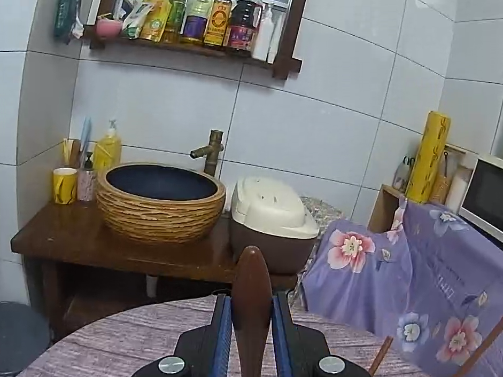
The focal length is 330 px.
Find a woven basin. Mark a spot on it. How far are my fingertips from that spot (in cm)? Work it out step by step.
Where the fingertips would meet: pixel (251, 304), depth ≈ 13.1 cm
Woven basin: pixel (160, 203), depth ≈ 77.1 cm
Ahead = object depth - fingertip depth = 77.1 - 13.1 = 64.0 cm
Right of the fingertips ≈ -22.2 cm
Down from the fingertips ≈ -7.4 cm
Distance = sqrt(ahead^2 + right^2 + down^2) = sqrt(64.0^2 + (-22.2)^2 + (-7.4)^2) = 68.1 cm
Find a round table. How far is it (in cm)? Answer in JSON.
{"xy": [80, 374], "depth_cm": 41.9}
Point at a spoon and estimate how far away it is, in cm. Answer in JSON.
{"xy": [249, 342], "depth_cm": 12.0}
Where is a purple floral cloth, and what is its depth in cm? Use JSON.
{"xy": [465, 304], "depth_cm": 79.1}
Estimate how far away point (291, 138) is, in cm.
121.5
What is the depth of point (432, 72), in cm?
119.1
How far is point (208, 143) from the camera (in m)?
1.167
